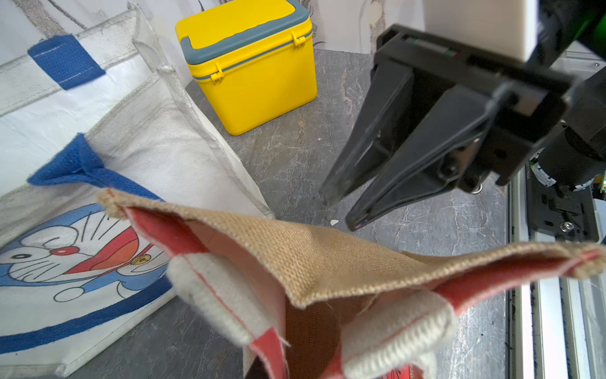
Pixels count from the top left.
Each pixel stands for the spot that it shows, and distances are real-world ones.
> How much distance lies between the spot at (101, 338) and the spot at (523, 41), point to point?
approx. 0.46m
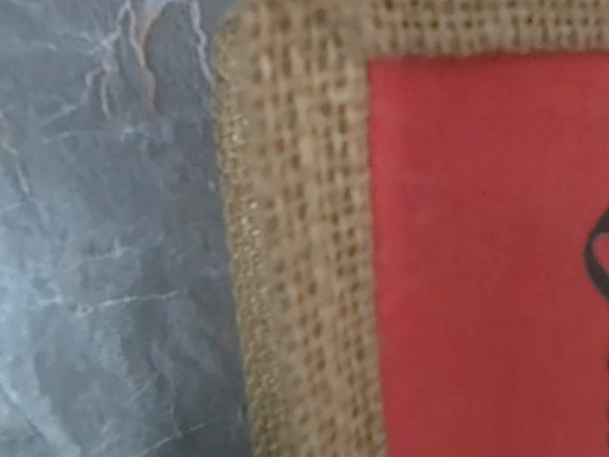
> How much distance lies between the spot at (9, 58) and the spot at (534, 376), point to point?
approx. 0.10m
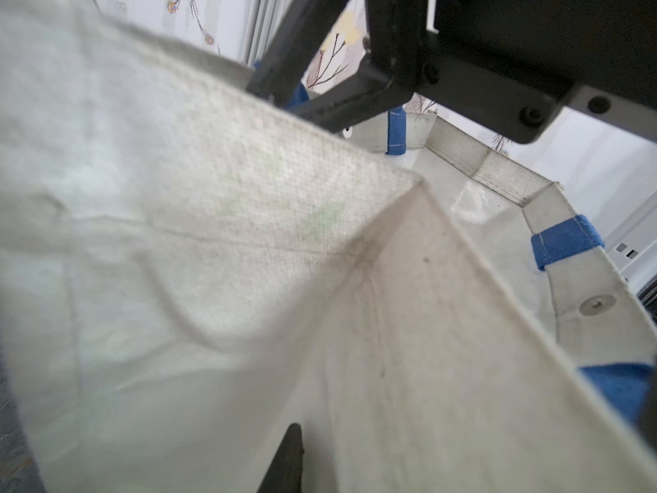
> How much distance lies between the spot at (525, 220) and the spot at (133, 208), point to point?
approx. 0.25m
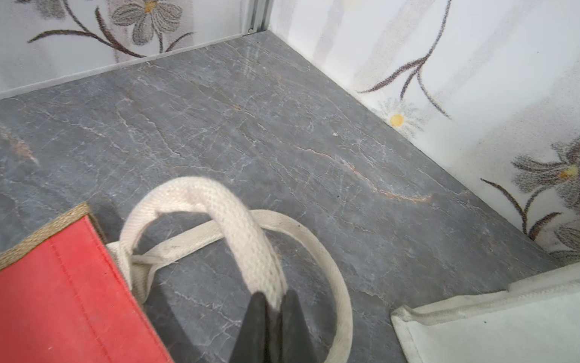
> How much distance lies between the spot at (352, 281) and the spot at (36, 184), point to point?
approx. 0.28m
